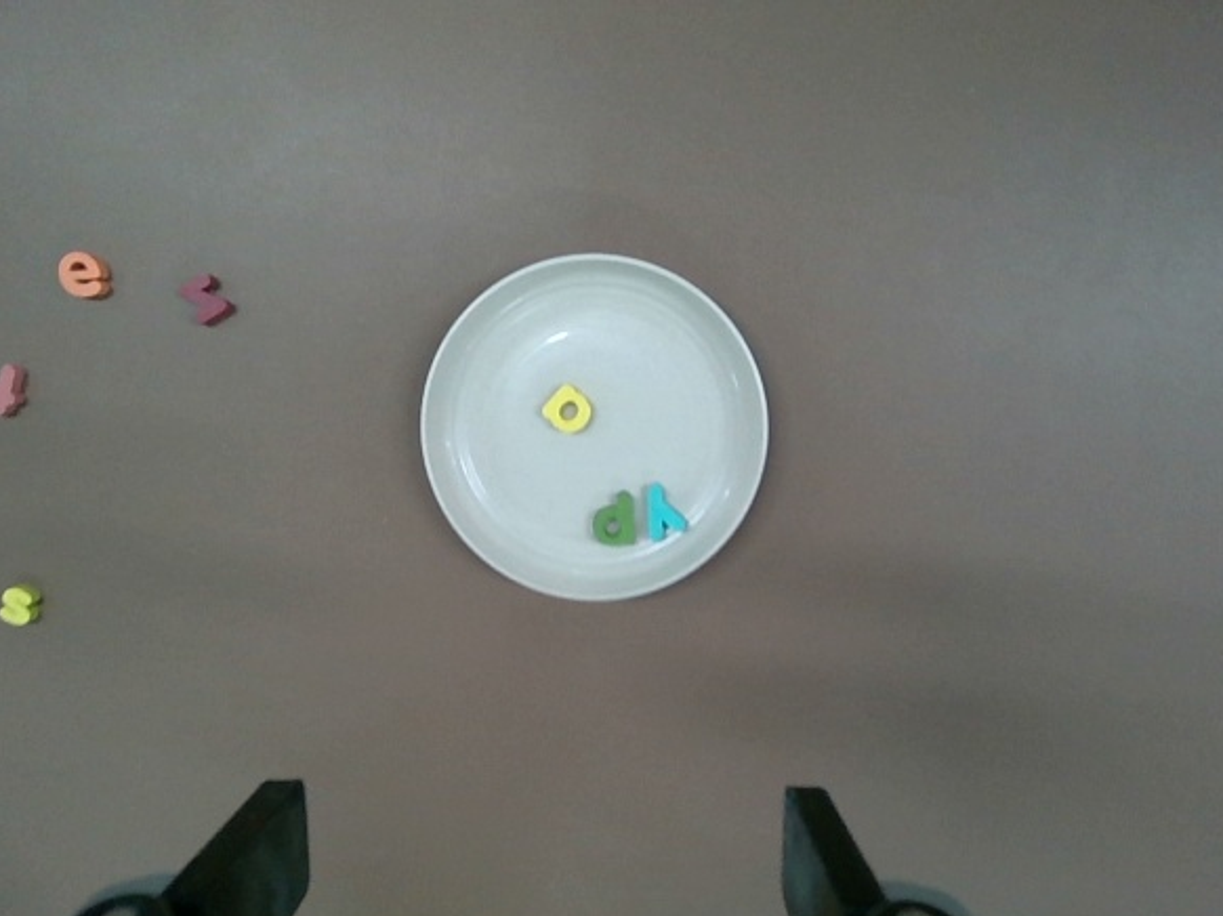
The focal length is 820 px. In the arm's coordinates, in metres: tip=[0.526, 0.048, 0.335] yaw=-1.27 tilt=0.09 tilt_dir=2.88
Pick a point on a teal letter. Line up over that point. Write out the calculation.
Teal letter: at (660, 511)
Where the gripper would land: (608, 501)
Error right in the image ≈ 0.032 m
Error up in the image ≈ -0.005 m
Image right, in the arm's axes = (cos(yaw), sin(yaw)) = (cos(-1.27), sin(-1.27)) = (0.296, -0.955)
Image up, in the arm's axes = (-sin(yaw), cos(yaw)) = (0.955, 0.296)
Move = error right · image right + error up · image up = 0.032 · (0.296, -0.955) + (-0.005) · (0.955, 0.296) = (0.005, -0.032) m
Target = tip + move = (0.526, 0.048) + (0.005, -0.032) = (0.531, 0.016) m
Length of the move = √(0.005² + (-0.032)²) = 0.032 m
Lined up before moving (within 0.02 m)? 0.032 ≥ 0.02, so no
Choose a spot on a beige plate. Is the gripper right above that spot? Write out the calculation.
Beige plate: at (480, 471)
Where the gripper would land: (608, 501)
Error right in the image ≈ -0.077 m
Error up in the image ≈ 0.020 m
Image right, in the arm's axes = (cos(yaw), sin(yaw)) = (cos(-1.27), sin(-1.27)) = (0.296, -0.955)
Image up, in the arm's axes = (-sin(yaw), cos(yaw)) = (0.955, 0.296)
Move = error right · image right + error up · image up = -0.077 · (0.296, -0.955) + 0.020 · (0.955, 0.296) = (-0.004, 0.079) m
Target = tip + move = (0.526, 0.048) + (-0.004, 0.079) = (0.522, 0.127) m
Length of the move = √((-0.004)² + 0.079²) = 0.079 m
Lined up (within 0.02 m)? 0.079 ≥ 0.02, so no
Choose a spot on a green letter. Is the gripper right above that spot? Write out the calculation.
Green letter: at (618, 519)
Where the gripper would land: (608, 501)
Error right in the image ≈ 0.007 m
Error up in the image ≈ -0.011 m
Image right, in the arm's axes = (cos(yaw), sin(yaw)) = (cos(-1.27), sin(-1.27)) = (0.296, -0.955)
Image up, in the arm's axes = (-sin(yaw), cos(yaw)) = (0.955, 0.296)
Move = error right · image right + error up · image up = 0.007 · (0.296, -0.955) + (-0.011) · (0.955, 0.296) = (-0.008, -0.010) m
Target = tip + move = (0.526, 0.048) + (-0.008, -0.010) = (0.518, 0.038) m
Length of the move = √((-0.008)² + (-0.010)²) = 0.013 m
Lined up (within 0.02 m)? 0.013 < 0.02, so yes
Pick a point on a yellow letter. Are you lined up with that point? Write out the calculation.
Yellow letter: at (570, 410)
Where the gripper would land: (608, 501)
Error right in the image ≈ -0.020 m
Error up in the image ≈ 0.056 m
Image right, in the arm's axes = (cos(yaw), sin(yaw)) = (cos(-1.27), sin(-1.27)) = (0.296, -0.955)
Image up, in the arm's axes = (-sin(yaw), cos(yaw)) = (0.955, 0.296)
Move = error right · image right + error up · image up = -0.020 · (0.296, -0.955) + 0.056 · (0.955, 0.296) = (0.048, 0.036) m
Target = tip + move = (0.526, 0.048) + (0.048, 0.036) = (0.574, 0.084) m
Length of the move = √(0.048² + 0.036²) = 0.060 m
Lined up (within 0.02 m)? 0.060 ≥ 0.02, so no
